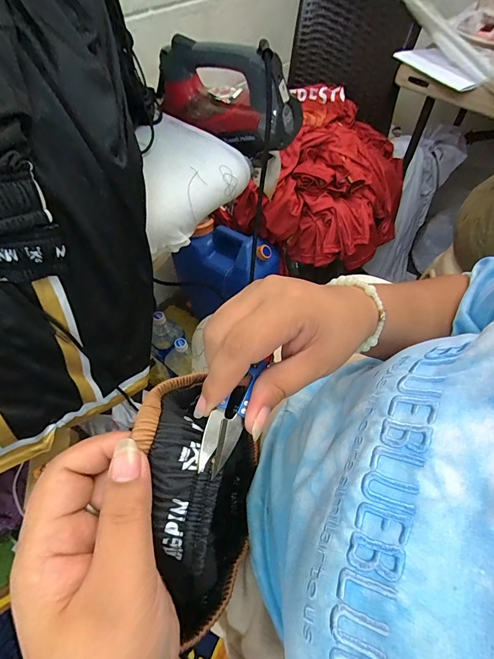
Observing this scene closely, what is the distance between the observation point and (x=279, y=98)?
55.1cm

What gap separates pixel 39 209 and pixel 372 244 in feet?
2.97

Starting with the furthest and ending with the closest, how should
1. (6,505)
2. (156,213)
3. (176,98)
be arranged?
1. (6,505)
2. (176,98)
3. (156,213)

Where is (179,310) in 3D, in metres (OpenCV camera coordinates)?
(-0.249, -0.067, 1.320)

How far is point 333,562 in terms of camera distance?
163 millimetres

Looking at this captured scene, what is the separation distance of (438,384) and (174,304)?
1219 millimetres

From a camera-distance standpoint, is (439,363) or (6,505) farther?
(6,505)

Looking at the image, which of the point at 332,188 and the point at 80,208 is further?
the point at 332,188

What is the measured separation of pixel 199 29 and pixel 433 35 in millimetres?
588

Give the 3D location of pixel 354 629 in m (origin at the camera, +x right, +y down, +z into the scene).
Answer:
(0.048, 0.132, 0.140)

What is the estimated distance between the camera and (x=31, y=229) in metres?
0.33

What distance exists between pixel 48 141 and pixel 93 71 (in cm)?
8.2

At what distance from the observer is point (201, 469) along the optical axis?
0.17 m

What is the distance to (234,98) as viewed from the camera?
0.59m

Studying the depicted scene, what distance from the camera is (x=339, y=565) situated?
0.16 metres

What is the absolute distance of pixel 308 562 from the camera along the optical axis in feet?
0.59

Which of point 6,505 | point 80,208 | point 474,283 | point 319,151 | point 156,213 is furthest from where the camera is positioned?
point 319,151

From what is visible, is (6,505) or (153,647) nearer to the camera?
(153,647)

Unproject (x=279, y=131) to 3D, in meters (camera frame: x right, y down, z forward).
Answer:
(0.056, -0.317, 0.565)

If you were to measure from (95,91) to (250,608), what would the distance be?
54.0 centimetres

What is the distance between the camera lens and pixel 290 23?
3.343 feet

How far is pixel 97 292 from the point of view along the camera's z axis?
41.8 cm

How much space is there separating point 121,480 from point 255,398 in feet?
0.25
